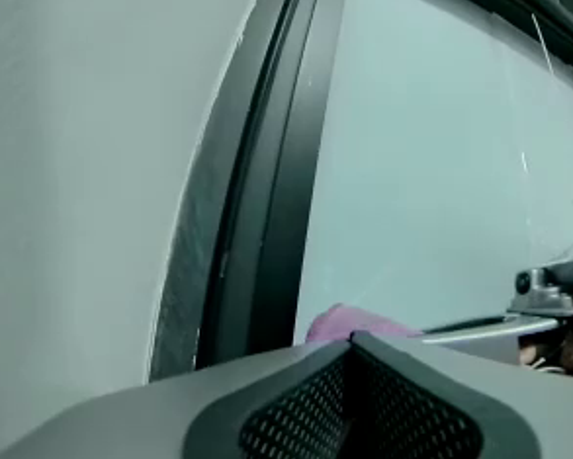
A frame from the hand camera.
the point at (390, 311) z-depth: 32.0 cm.
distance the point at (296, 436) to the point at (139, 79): 25.9 cm.
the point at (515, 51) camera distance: 44.7 cm.
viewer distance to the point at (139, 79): 21.8 cm.
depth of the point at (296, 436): 8.2 cm.
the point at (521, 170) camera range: 39.2 cm.
